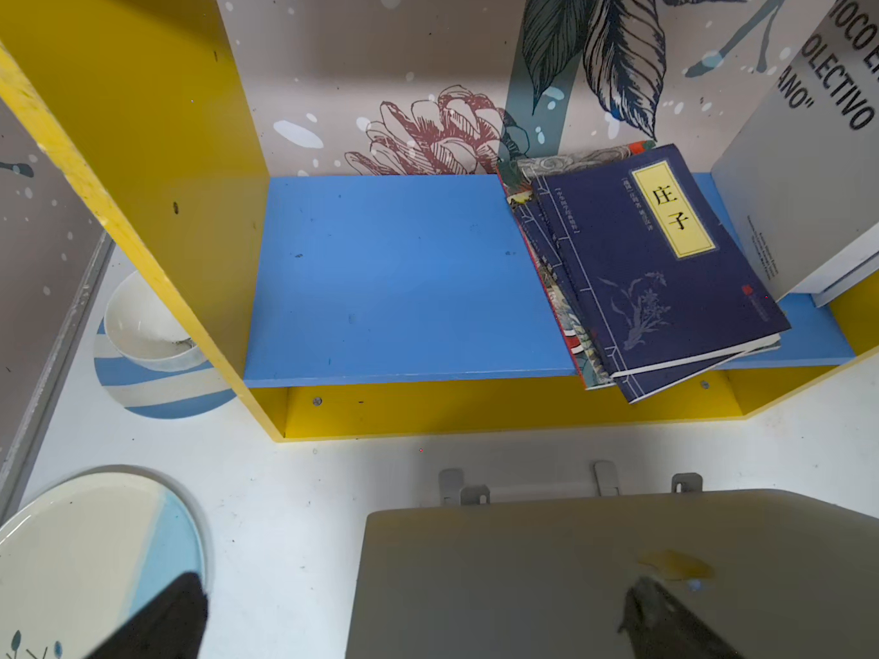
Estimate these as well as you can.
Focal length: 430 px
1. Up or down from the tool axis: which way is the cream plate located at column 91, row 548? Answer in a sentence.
For pointing at the cream plate located at column 91, row 548, the required vertical shift in the tool frame is down.
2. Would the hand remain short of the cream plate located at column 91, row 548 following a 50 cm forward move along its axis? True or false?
false
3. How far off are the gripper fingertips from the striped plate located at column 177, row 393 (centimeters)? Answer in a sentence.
Right now, the striped plate located at column 177, row 393 is 44.7 cm from the gripper tips.
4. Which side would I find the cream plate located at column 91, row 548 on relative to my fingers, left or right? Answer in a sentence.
To line up with the cream plate located at column 91, row 548, the gripper must shift left.
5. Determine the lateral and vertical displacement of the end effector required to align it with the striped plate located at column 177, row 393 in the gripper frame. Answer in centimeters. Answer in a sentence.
Aligning the claw with the striped plate located at column 177, row 393 in the gripper's frame takes 25.7 cm to the left and 16.0 cm down.
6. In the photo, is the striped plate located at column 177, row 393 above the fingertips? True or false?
True.
